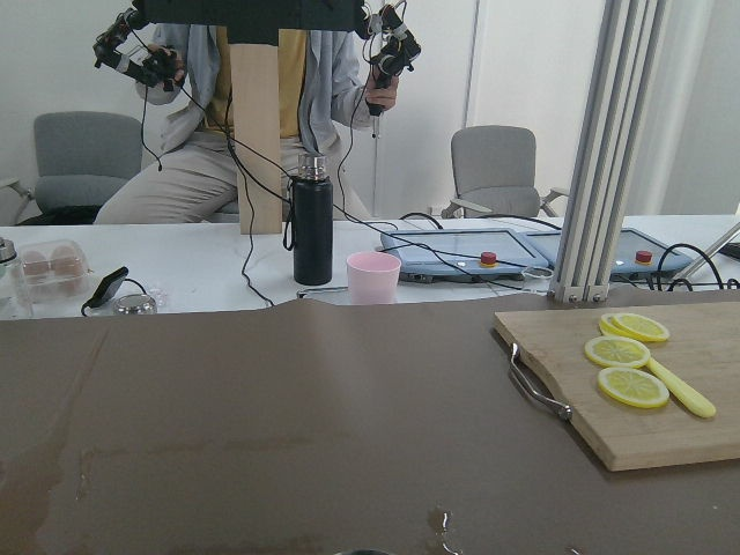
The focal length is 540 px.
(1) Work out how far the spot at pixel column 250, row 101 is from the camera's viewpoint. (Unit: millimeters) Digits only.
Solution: 1112
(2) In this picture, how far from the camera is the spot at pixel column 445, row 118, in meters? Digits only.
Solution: 2.564
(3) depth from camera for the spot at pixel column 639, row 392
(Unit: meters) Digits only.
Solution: 0.467
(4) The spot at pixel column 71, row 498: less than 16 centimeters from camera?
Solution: no
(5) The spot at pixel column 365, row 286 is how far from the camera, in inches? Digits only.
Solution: 28.5
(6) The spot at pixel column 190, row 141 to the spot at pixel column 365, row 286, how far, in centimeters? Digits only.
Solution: 103.5
